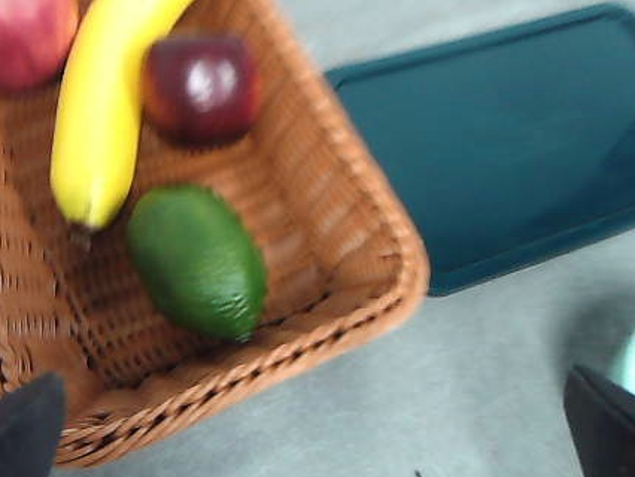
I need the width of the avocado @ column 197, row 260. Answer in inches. It measures about 2.1 in.
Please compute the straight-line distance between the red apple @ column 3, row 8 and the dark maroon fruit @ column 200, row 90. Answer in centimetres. Roughly 10.3 cm in a straight line.
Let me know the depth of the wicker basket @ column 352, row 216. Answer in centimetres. 34.5 cm.
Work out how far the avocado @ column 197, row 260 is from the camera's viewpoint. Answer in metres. Depth: 0.307 m.
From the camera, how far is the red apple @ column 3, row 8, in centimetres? 33.5 cm, roughly.
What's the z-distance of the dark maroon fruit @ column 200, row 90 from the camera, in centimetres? I'd say 34.2 cm.
